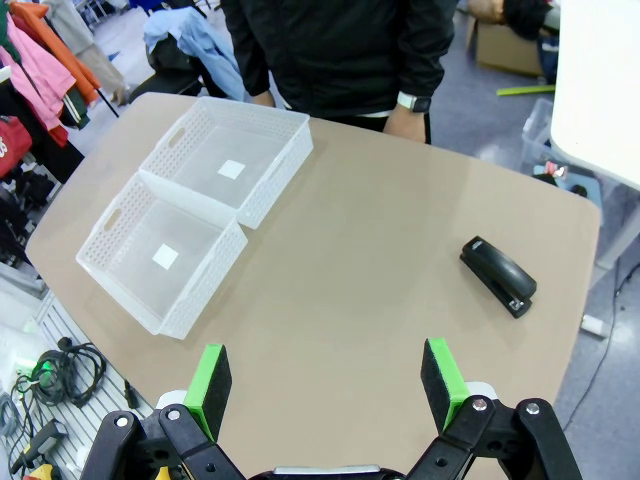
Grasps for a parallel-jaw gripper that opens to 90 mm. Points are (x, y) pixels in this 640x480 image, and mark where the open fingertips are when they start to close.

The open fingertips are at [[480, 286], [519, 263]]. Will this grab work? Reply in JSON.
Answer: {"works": true}

